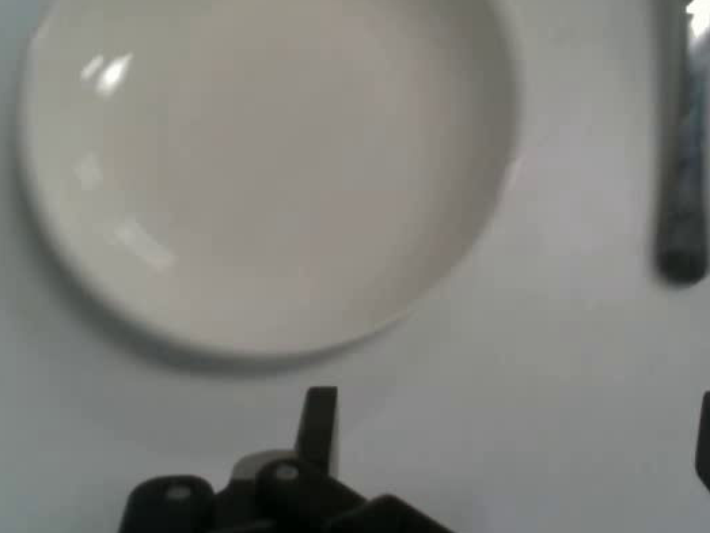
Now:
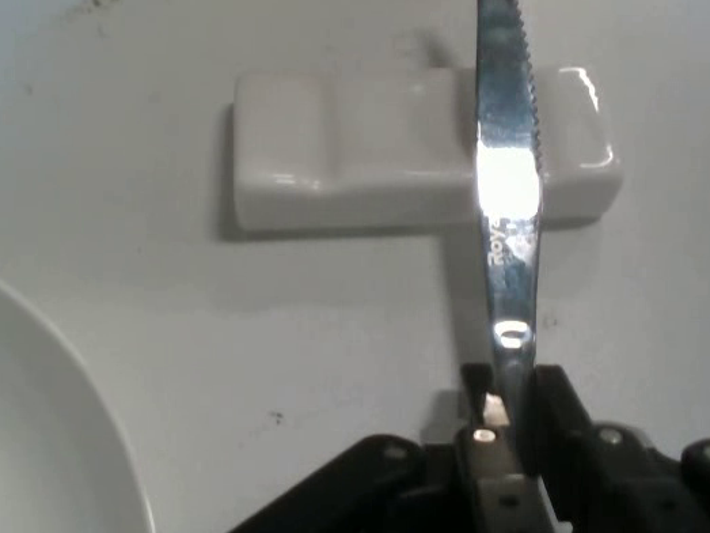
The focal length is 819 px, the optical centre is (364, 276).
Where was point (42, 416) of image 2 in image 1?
[429, 15]
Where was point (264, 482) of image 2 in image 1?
[538, 77]
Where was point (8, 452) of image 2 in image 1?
[407, 34]
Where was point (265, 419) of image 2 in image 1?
[540, 43]
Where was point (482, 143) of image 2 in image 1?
out of view
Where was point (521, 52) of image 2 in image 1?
out of view
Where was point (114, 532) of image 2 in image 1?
[472, 78]
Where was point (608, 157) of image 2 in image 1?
out of view
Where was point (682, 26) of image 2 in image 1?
out of view
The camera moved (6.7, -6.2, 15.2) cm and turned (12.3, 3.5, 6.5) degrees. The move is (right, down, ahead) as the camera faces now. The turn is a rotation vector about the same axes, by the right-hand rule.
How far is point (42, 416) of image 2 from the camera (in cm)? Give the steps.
In image 1: (429, 15)
Lens distortion: small
With the camera's turn undone = (429, 15) rotated by (-12.3, -3.5, -6.5) degrees = (358, 196)
Parallax in x = 358 - 42 = 316 px
Pixels from centre = 358 - 364 = -6 px
Depth = (focal length × move right - pixels from centre × move ahead) / parallax = (819 × 6.7 - (-6) × 15.2) / 316 = (5487.3 - (-91.2)) / 316 = 5578.5 / 316 = 17.7 cm
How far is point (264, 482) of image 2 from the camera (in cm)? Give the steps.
In image 1: (538, 77)
Lens distortion: small
With the camera's turn undone = (538, 77) rotated by (-12.3, -3.5, -6.5) degrees = (469, 243)
Parallax in y = 243 - 482 = -239 px
Pixels from centre = 243 - 276 = -33 px
Depth = (focal length × move down - pixels from centre × move ahead) / parallax = (819 × (-6.2) - (-33) × 15.2) / (-239) = (-5077.8 - (-501.6)) / (-239) = -4576.2 / (-239) = 19.1 cm
